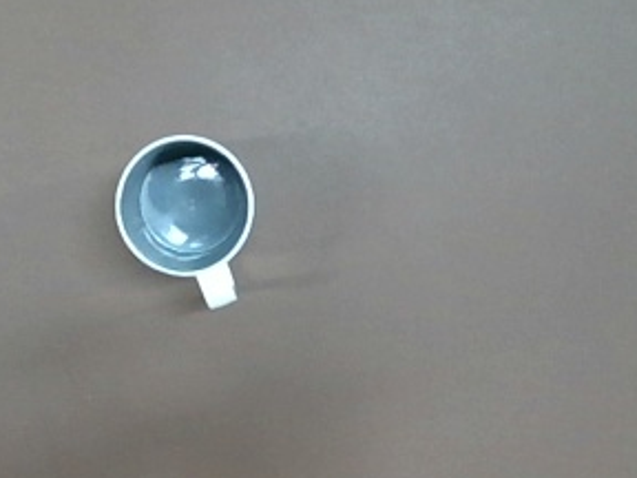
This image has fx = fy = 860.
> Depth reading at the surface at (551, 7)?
60.9 centimeters, roughly.
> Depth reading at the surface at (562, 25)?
61.0 centimeters, roughly.
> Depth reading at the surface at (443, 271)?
61.7 centimeters, roughly.
